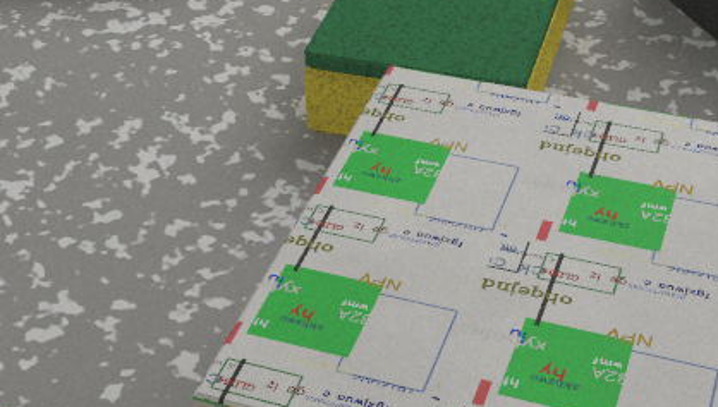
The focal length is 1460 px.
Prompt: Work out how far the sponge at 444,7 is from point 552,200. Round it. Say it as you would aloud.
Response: fourteen centimetres

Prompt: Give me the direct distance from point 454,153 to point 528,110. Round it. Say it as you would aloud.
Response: three centimetres

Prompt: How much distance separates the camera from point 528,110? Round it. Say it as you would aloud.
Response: thirty-seven centimetres

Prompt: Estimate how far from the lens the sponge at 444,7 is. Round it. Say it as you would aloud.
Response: forty-seven centimetres

